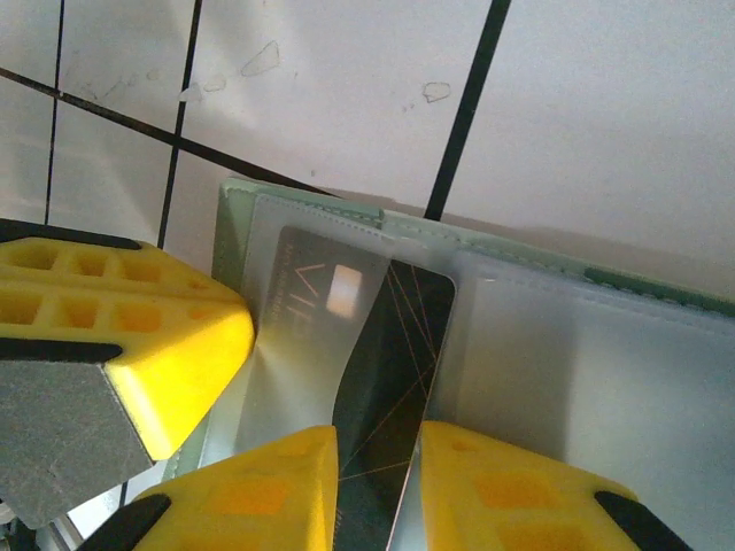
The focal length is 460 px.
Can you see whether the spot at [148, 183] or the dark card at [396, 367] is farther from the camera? The spot at [148, 183].
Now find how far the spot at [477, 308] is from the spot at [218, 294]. 6.8 cm.
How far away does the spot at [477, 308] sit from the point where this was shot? 9.0 cm.
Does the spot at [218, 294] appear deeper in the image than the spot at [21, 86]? No.
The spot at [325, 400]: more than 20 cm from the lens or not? No.
